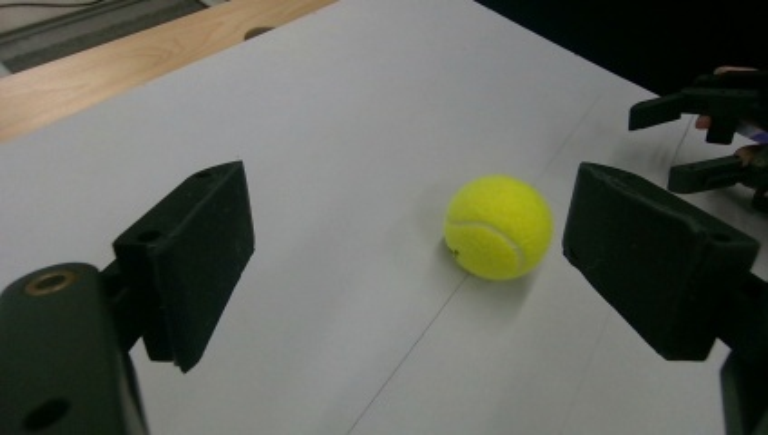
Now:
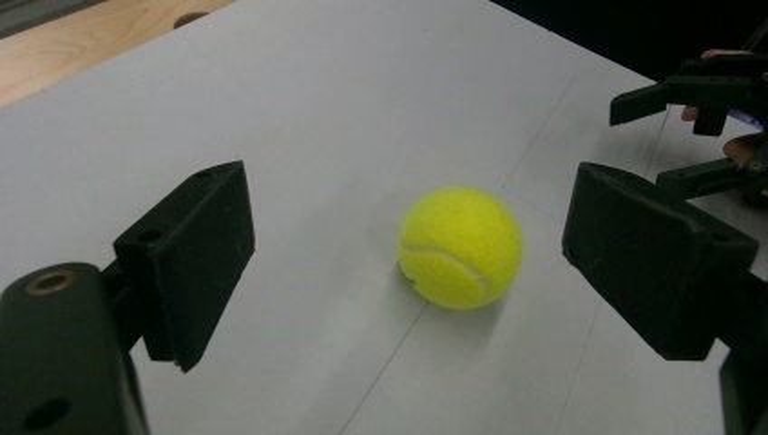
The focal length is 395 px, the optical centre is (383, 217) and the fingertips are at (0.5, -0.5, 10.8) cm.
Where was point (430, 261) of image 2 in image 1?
[474, 232]
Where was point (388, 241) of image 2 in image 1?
[431, 224]
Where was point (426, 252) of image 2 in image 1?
[471, 225]
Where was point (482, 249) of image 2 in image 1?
[520, 223]
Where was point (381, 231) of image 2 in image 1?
[424, 215]
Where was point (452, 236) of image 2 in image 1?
[495, 211]
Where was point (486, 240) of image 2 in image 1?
[523, 216]
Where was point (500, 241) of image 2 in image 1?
[535, 218]
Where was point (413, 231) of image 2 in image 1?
[460, 207]
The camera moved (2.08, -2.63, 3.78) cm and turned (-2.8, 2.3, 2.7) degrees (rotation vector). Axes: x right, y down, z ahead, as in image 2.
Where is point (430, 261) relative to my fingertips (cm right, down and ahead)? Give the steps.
Same point in image 1: (474, 232)
Lens distortion: small
Corrected for the turn = (474, 232) rotated by (2.8, -2.3, -2.7) degrees = (458, 209)
Disparity in y = 209 - 261 = -52 px
Pixels from centre = 209 - 217 = -8 px
Depth = (focal length · move down - pixels from centre · move ahead) / disparity = (395 · (-2.63) - (-8) · 3.78) / (-52) = (-1038.85 - (-30.24)) / (-52) = -1008.61 / (-52) = 19.4 cm
Right of the camera = (x - centre x) · depth / focal length = (430 - 383) · 19.4 / 395 = 2.3 cm
Down from the camera = (y - centre y) · depth / focal length = (261 - 217) · 19.4 / 395 = 2.2 cm
Offset = (right, down, depth) - fingertips = (2.3, 2.2, 19.4) - (0.5, -0.5, 10.8) = (1.8, 2.7, 8.6) cm
Is that point where the fingertips would close? no
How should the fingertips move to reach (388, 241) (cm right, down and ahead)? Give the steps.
Same point in image 1: (431, 224)
Lens distortion: small
Corrected for the turn = (431, 224) rotated by (2.8, -2.3, -2.7) degrees = (415, 203)
Disparity in y = 203 - 241 = -38 px
Pixels from centre = 203 - 217 = -14 px
Depth = (focal length · move down - pixels from centre · move ahead) / disparity = (395 · (-2.63) - (-14) · 3.78) / (-38) = (-1038.85 - (-52.92)) / (-38) = -985.93 / (-38) = 25.9 cm
Right of the camera = (x - centre x) · depth / focal length = (388 - 383) · 25.9 / 395 = 0.3 cm
Down from the camera = (y - centre y) · depth / focal length = (241 - 217) · 25.9 / 395 = 1.6 cm
Offset = (right, down, depth) - fingertips = (0.3, 1.6, 25.9) - (0.5, -0.5, 10.8) = (-0.2, 2.1, 15.1) cm
Is that point where the fingertips would close? no
